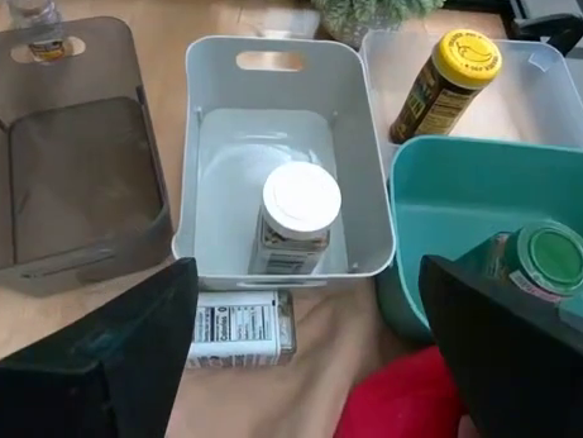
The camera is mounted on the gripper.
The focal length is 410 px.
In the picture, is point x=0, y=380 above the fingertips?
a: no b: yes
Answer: a
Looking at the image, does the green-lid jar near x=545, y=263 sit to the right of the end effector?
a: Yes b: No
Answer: a
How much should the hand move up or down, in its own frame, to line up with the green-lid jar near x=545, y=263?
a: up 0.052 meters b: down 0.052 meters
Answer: b
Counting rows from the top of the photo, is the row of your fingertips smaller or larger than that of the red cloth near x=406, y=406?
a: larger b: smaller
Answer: b
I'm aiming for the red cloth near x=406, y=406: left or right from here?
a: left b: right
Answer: b
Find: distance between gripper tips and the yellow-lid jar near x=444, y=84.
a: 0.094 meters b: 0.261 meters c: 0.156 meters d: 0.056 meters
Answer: b
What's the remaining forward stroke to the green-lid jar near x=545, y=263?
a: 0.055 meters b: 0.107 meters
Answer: b
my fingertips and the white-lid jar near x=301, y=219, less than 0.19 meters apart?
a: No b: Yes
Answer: b
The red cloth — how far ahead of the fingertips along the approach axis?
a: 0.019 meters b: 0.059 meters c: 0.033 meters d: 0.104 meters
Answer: d
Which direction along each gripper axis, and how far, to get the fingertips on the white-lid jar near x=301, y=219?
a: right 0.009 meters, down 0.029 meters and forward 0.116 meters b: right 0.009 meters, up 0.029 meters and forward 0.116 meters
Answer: a
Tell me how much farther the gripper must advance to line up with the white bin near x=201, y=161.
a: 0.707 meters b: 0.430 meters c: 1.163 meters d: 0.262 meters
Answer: d
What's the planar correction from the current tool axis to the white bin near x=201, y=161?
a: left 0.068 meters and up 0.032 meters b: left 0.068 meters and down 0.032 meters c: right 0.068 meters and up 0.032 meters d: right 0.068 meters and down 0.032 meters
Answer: b
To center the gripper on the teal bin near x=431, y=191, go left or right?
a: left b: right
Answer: b
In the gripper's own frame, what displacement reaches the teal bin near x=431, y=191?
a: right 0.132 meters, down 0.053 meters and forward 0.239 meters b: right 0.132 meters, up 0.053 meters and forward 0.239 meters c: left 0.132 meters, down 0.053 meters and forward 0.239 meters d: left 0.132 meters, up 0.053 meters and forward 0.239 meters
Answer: a
